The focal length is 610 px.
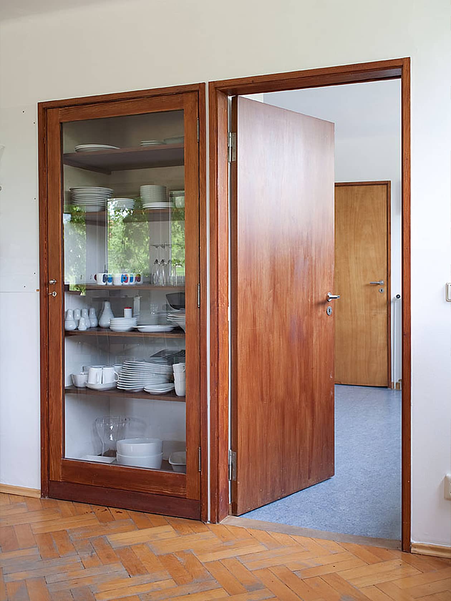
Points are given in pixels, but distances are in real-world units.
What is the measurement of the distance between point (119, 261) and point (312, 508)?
1.61 m

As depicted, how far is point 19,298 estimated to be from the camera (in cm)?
332

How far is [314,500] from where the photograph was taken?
3.28m

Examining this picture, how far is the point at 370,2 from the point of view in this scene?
2.57m

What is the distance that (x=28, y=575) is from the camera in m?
2.41

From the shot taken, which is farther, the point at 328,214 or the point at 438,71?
the point at 328,214

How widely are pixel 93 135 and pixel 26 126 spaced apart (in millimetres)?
417

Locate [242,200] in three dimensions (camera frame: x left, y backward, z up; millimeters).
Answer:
(-82, -3010, 493)

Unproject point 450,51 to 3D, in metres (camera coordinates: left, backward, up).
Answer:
(-0.91, -2.48, 1.01)

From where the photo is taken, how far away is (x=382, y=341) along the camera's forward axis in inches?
257

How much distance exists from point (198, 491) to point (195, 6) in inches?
90.4

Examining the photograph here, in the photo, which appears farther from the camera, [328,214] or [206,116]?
[328,214]

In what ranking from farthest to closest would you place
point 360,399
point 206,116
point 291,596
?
point 360,399 → point 206,116 → point 291,596

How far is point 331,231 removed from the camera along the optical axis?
11.7 ft

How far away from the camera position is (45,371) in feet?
10.7

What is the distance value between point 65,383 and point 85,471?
0.47 meters

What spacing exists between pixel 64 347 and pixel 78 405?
1.05 ft

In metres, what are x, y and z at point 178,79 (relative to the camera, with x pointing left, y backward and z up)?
(0.22, -2.92, 1.05)

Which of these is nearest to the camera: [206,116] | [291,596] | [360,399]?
[291,596]

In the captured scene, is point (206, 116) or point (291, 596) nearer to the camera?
point (291, 596)

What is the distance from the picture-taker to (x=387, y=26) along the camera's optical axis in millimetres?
2547

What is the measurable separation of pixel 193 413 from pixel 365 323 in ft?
13.1

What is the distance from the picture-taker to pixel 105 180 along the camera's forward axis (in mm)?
3127
